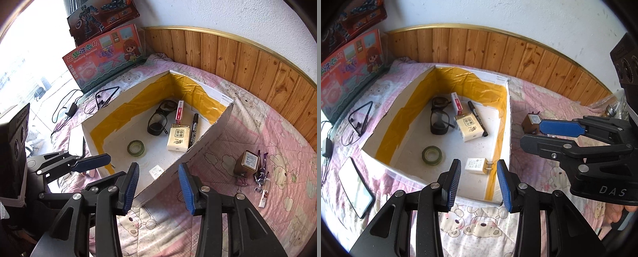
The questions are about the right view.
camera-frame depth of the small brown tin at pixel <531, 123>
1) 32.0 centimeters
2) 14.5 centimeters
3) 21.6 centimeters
1)

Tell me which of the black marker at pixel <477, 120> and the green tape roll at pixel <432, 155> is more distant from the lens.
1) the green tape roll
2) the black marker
2)

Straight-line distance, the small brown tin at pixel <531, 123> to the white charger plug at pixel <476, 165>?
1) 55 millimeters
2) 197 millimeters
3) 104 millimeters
2)

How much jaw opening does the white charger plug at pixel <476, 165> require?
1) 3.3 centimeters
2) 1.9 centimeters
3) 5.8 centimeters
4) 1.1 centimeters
1)

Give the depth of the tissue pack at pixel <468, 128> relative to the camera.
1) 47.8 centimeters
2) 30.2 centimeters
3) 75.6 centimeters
2)

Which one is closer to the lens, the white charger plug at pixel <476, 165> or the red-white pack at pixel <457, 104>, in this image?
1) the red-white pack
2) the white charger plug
2)

